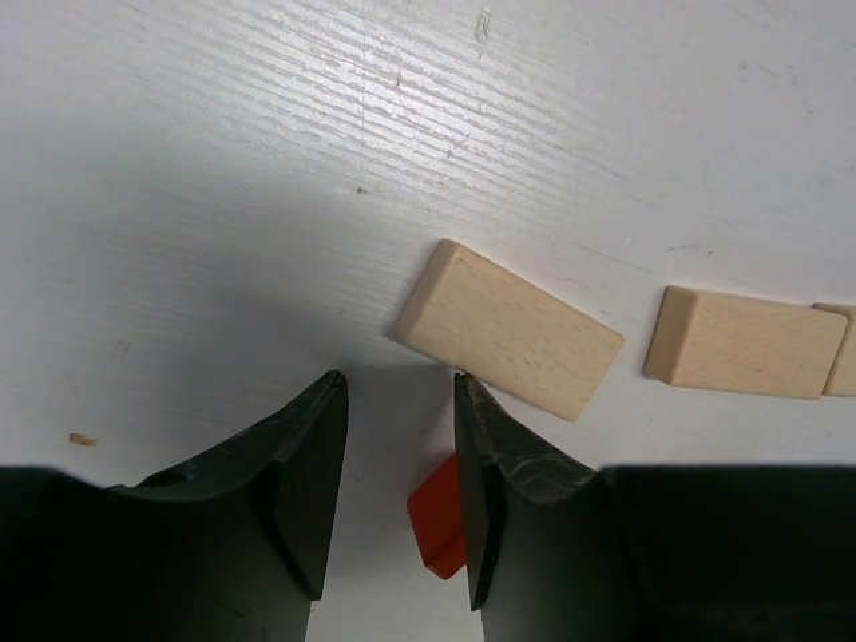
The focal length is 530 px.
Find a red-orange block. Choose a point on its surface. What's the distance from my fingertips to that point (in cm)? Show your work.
Where the fingertips would meet: pixel (398, 385), depth ≈ 14.9 cm
Red-orange block: pixel (435, 511), depth ≈ 15.1 cm
Forward = object depth - fingertip depth = 15.1 - 14.9 = 0.2 cm
Right of the fingertips ≈ 1.0 cm
Down from the fingertips ≈ 3.7 cm
Straight-line distance = √(forward² + right² + down²) = √(0.2² + 1.0² + 3.7²) = 3.8 cm
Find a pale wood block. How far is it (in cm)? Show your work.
Location: (471, 314)
Opposite edges: (417, 286), (598, 384)
Size in the image = √((598 - 417)² + (384 - 286)²) = 206 px
True size ≈ 6.1 cm
Depth = focal length × true size / size in the image = 530 × 6.1 / 206 = 15.7 cm
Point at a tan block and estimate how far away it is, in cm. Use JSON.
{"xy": [843, 377], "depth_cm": 17.2}
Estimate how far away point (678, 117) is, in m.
0.151
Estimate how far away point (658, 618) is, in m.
0.030
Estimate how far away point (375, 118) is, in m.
0.135
